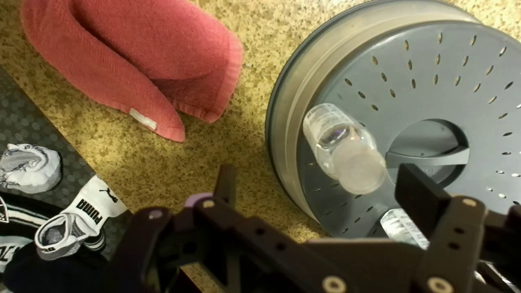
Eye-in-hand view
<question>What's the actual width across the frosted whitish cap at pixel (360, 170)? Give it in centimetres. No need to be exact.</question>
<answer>It measures about 3 centimeters.</answer>
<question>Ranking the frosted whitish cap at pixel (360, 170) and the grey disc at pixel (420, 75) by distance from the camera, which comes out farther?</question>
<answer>The grey disc lies farther out.</answer>
